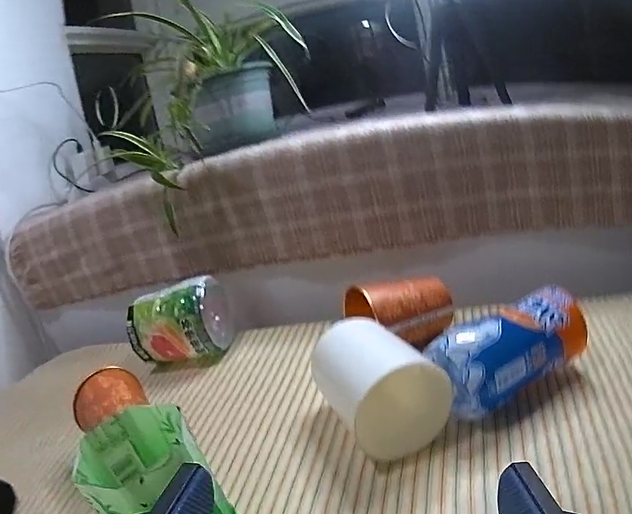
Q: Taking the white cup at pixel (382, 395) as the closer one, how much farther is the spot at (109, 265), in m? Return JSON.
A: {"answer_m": 0.314}
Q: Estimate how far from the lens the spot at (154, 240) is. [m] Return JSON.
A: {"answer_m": 0.550}
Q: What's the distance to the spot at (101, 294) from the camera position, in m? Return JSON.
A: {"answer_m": 0.600}
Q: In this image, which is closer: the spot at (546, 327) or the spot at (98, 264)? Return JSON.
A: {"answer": "spot at (546, 327)"}
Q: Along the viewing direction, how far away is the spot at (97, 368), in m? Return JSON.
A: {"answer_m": 0.522}
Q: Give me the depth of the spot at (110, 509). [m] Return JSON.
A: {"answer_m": 0.155}
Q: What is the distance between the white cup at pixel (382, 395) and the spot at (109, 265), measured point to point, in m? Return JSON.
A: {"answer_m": 0.454}
